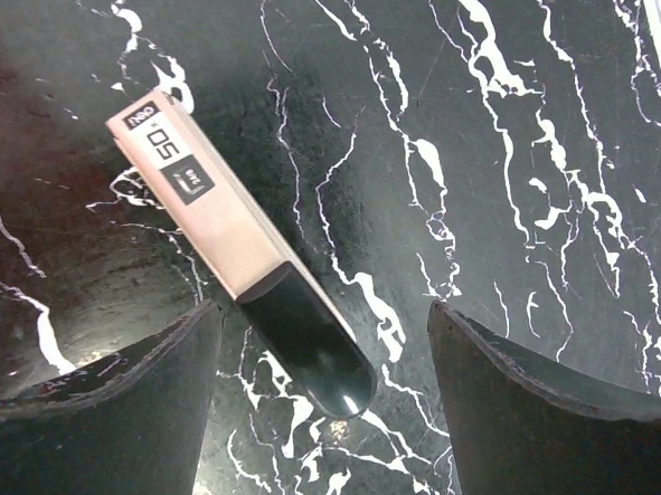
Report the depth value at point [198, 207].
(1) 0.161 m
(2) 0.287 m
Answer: 1
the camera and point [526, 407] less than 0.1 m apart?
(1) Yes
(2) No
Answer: 1
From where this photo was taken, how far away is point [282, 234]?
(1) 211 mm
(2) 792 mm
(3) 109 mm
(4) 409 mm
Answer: 1
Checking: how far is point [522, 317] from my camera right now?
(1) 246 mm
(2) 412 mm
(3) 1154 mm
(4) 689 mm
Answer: 1
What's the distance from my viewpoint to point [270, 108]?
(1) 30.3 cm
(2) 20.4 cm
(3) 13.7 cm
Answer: 2
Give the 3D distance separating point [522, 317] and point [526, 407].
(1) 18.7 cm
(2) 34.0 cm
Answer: 1
